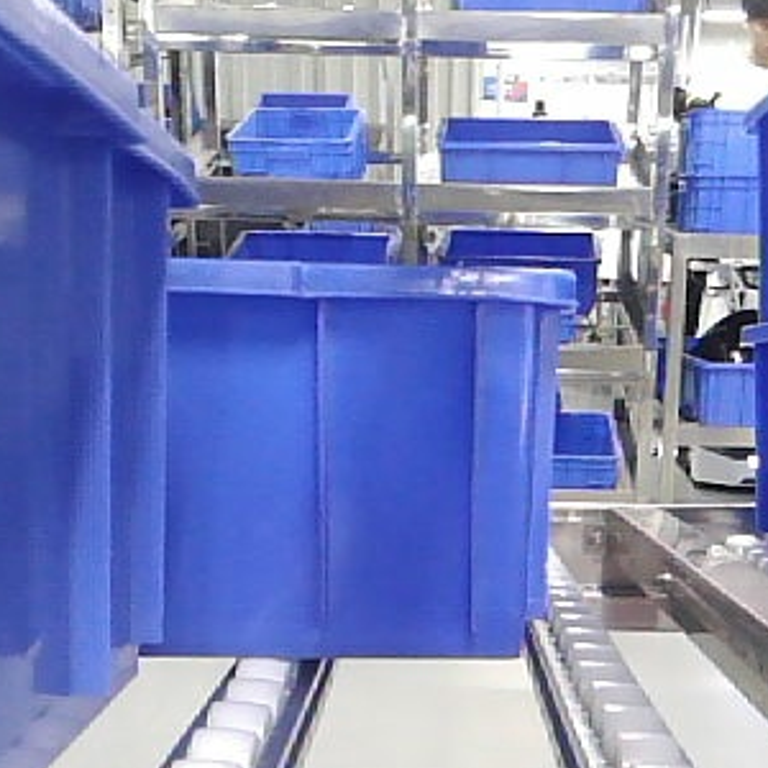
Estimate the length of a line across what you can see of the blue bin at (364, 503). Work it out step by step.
Real size ≈ 17.0 cm
Endpoints: (360, 653), (372, 267)
Apparent size = √((372 - 360)² + (653 - 267)²) = 386 px
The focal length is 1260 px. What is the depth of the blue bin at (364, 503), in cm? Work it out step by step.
Distance = focal length × real size / apparent size = 1260 × 17.0 / 386 = 55.5 cm
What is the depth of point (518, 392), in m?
0.551
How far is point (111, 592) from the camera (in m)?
0.403
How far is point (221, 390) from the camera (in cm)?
53.5
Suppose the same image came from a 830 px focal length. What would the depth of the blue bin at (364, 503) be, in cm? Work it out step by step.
Distance = focal length × real size / apparent size = 830 × 17.0 / 386 = 36.6 cm
